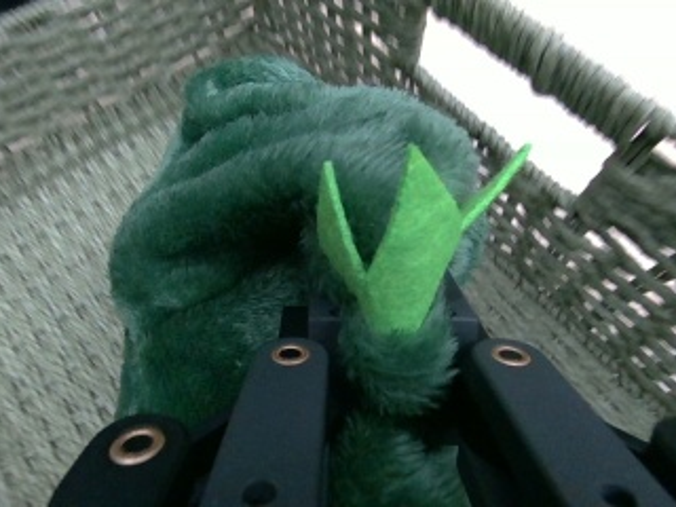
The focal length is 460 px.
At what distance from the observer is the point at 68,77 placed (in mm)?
252

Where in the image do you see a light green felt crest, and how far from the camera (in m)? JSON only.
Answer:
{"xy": [406, 237], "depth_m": 0.079}

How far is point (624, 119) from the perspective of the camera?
0.118 metres

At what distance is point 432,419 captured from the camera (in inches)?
3.03

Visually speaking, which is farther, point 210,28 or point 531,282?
point 210,28

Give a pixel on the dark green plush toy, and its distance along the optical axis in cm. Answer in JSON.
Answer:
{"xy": [246, 222], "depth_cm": 10.1}

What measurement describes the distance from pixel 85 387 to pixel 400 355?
7.23 inches

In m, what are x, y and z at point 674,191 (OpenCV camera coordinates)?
(0.088, -0.016, 0.120)

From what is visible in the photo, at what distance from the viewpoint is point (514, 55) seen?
13.5 centimetres

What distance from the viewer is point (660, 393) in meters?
0.180

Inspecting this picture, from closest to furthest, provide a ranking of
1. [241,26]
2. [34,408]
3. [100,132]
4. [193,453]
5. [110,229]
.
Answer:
1. [193,453]
2. [34,408]
3. [110,229]
4. [100,132]
5. [241,26]

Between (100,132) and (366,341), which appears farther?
(100,132)

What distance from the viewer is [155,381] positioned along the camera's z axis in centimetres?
11.0

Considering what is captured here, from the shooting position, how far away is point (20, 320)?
21.9 cm

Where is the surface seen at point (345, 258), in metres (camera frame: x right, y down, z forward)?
(0.001, 0.001, 0.082)

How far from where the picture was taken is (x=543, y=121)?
0.854 ft

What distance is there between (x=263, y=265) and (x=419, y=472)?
58 millimetres

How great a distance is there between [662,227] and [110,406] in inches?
8.54
